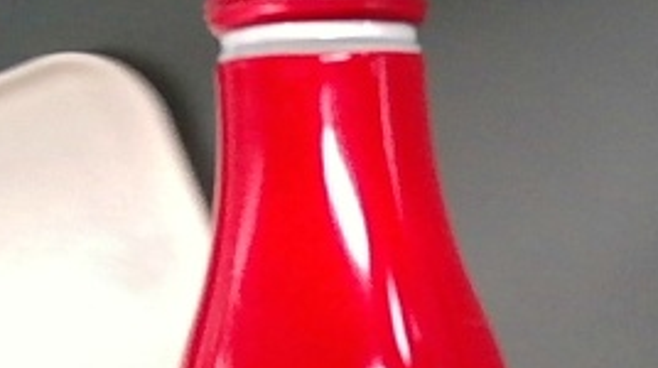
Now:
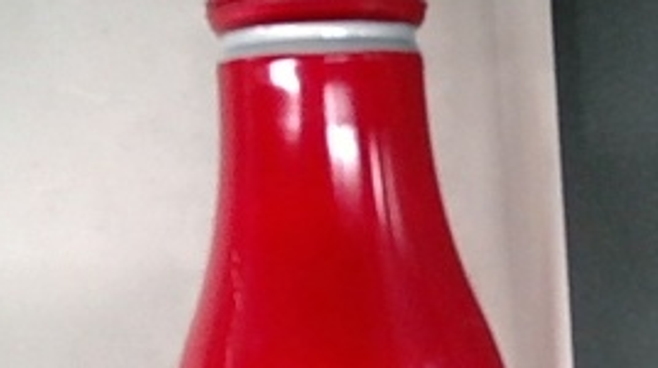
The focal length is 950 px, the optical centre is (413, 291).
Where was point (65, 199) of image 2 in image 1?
out of view
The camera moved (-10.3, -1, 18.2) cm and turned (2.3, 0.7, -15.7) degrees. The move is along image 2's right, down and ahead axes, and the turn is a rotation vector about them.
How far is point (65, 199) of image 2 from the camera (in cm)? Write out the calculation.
Same point in image 1: out of view, so can't triangulate
Estimated depth: about 19.1 cm
